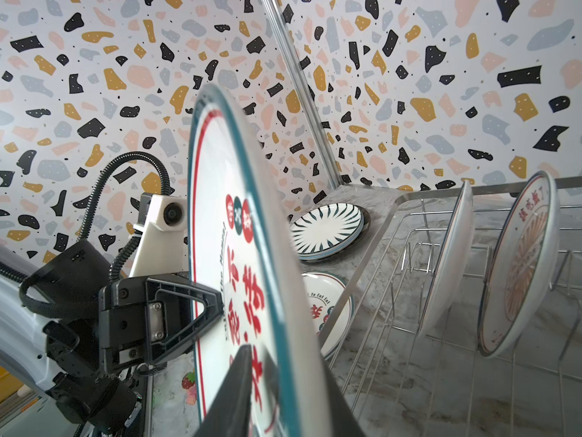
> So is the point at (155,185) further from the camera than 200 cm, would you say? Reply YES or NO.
NO
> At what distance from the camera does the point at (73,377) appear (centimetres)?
about 33.7 cm
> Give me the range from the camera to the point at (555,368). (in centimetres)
about 26.4 cm
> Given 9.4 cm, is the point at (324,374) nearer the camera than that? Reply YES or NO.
YES
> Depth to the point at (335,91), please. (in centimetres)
about 71.8 cm
